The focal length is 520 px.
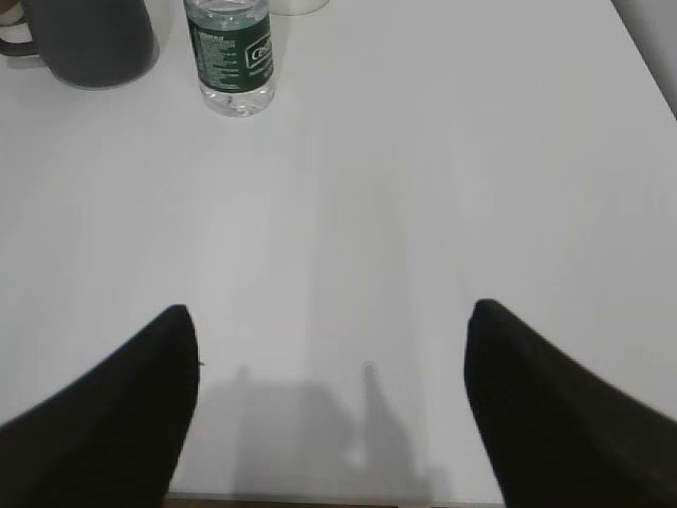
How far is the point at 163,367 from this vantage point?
0.323 ft

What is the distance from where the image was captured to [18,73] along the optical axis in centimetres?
41.9

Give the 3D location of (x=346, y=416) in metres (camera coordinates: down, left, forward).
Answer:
(0.096, -0.003, 0.275)

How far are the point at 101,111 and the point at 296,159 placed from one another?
0.513ft

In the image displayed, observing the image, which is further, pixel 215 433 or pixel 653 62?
pixel 653 62

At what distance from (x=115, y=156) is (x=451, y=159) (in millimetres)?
242

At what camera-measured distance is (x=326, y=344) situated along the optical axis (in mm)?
297

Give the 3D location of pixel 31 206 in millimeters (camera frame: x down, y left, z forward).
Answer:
(-18, 203, 344)

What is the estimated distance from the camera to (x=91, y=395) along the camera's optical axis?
81 millimetres

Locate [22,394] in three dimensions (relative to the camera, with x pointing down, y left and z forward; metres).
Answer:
(0.084, 0.167, 0.275)

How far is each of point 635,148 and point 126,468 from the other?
42.0 centimetres

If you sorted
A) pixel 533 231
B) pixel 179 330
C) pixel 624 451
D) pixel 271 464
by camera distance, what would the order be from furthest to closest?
pixel 533 231
pixel 271 464
pixel 179 330
pixel 624 451

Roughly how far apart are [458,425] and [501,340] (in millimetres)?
194

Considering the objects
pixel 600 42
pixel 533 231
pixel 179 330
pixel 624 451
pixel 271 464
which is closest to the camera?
pixel 624 451

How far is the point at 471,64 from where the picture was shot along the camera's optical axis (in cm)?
45.0

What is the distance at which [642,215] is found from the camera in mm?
361

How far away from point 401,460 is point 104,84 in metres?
0.346

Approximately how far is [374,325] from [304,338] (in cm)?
4.2

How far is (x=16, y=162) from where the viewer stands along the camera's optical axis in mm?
365

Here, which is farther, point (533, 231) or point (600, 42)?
point (600, 42)

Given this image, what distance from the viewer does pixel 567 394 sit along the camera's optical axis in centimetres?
8.0

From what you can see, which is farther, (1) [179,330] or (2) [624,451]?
(1) [179,330]

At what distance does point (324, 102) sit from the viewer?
41.5 centimetres
